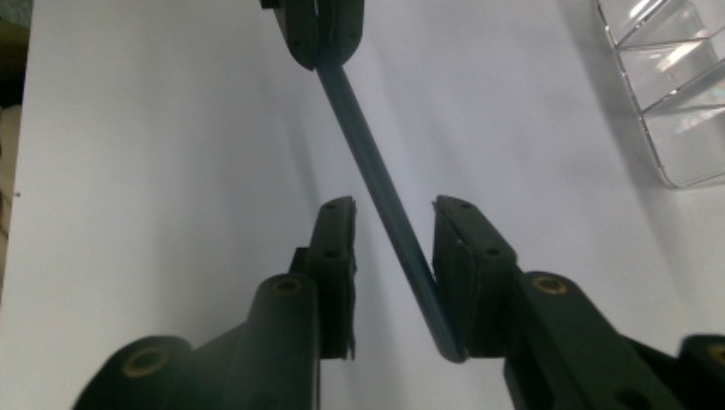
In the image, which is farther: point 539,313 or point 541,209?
point 541,209

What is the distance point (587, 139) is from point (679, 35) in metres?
0.068

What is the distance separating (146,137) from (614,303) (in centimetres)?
23.9

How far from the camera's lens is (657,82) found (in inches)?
7.39

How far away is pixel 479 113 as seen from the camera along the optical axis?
19.5cm

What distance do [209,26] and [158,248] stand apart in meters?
0.124

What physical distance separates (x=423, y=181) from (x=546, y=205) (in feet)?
0.202

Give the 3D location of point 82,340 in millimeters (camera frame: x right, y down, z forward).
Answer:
(-120, 59, 159)

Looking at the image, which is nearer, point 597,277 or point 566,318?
point 566,318

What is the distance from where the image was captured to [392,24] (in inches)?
8.20

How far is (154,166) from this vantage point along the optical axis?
18.2 centimetres

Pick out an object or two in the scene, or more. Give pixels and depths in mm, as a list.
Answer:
- pencil (368, 154): 102 mm

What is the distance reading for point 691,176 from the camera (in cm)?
17.9

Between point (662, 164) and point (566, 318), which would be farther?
point (662, 164)

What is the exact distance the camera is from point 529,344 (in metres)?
0.064

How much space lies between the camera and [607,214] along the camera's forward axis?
0.598 ft

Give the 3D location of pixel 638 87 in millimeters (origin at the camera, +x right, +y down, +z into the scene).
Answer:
(147, -62, 195)

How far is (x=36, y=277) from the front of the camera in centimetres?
16.6
